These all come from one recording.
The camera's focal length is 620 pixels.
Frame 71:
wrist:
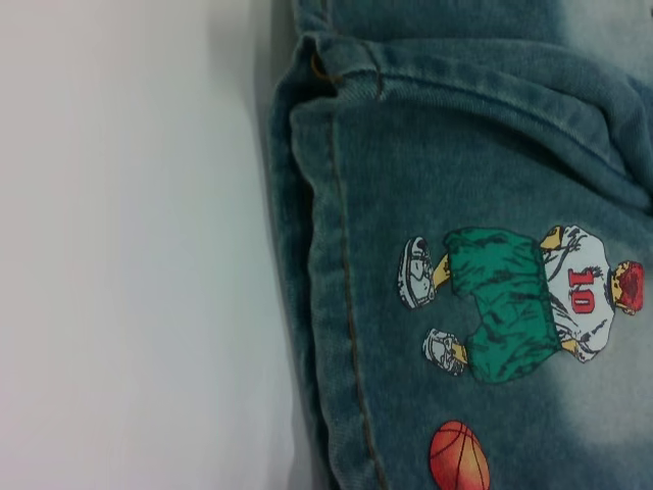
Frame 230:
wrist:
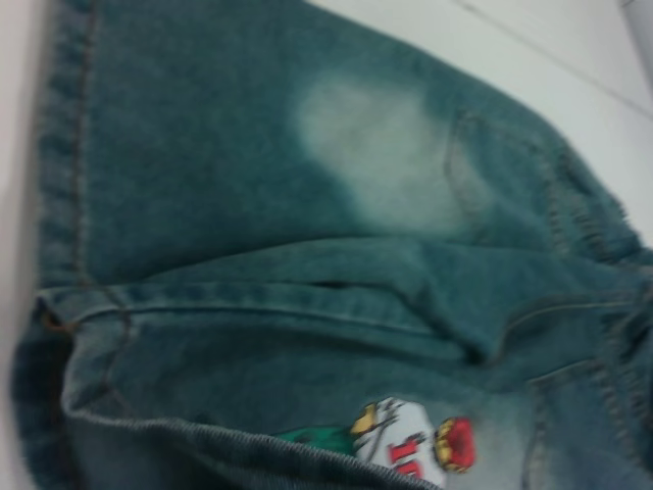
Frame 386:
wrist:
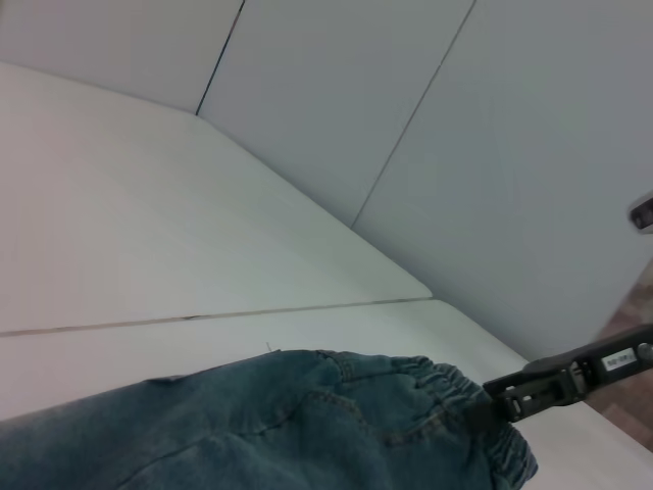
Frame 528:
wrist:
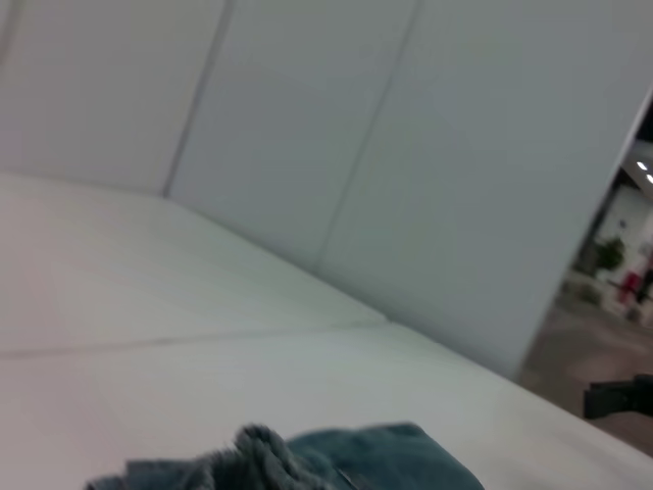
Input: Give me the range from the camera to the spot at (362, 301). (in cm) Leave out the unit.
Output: 100.6
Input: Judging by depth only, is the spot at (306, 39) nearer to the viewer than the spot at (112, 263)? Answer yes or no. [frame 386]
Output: No.
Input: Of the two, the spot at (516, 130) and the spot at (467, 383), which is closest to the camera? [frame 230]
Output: spot at (467, 383)
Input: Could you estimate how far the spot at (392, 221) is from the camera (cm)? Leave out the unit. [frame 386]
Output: 90.1
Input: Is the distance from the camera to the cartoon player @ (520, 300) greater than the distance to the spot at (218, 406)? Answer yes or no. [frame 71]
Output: Yes.
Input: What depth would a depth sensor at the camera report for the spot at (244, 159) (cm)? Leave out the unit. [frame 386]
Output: 97.5
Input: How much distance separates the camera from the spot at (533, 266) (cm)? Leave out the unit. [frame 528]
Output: 87.9
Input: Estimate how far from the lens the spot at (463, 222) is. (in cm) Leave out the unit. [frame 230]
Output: 36.7
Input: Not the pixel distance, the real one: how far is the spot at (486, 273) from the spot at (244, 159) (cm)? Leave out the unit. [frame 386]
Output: 40.7
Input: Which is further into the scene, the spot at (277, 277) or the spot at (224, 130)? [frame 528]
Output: spot at (224, 130)
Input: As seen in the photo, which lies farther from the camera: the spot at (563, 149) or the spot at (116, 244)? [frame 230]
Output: spot at (563, 149)
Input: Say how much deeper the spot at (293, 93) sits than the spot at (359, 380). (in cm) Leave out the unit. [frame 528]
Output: 41.7
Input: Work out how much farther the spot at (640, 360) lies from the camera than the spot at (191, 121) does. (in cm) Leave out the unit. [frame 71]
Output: 11.9
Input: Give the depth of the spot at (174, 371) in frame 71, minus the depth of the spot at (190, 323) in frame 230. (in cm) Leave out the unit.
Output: -2.6
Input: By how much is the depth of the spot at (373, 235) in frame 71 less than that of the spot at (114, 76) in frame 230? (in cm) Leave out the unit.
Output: 3.5
